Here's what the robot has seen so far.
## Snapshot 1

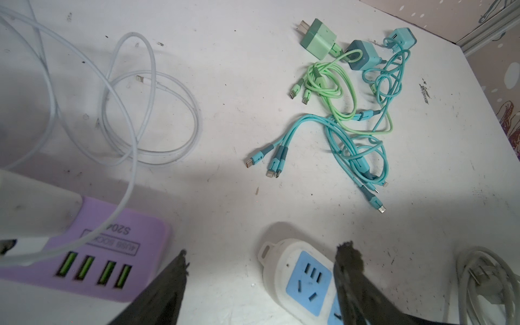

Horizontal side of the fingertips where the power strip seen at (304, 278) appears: right
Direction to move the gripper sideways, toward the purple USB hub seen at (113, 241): left.
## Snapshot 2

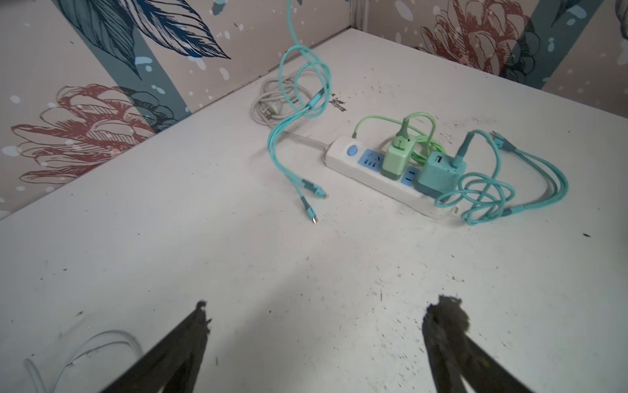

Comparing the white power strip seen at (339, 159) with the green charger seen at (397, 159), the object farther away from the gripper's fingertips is the white power strip.
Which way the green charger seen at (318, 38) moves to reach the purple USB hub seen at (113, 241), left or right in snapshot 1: left.
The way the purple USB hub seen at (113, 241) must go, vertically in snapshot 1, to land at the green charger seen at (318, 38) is up.
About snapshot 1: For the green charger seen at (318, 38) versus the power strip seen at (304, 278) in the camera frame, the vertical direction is up.
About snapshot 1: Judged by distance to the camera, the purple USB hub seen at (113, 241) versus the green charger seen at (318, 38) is closer.
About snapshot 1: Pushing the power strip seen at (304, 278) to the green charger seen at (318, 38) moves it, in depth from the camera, farther
